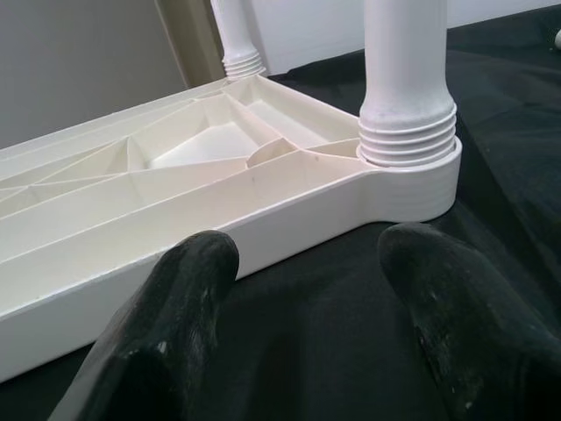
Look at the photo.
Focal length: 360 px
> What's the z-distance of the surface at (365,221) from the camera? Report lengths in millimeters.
164
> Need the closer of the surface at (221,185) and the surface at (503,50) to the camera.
surface at (221,185)
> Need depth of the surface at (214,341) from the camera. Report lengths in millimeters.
75
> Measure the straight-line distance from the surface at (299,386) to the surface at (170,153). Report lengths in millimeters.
240
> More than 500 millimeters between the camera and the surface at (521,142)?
No
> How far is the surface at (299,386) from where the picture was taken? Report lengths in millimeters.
108
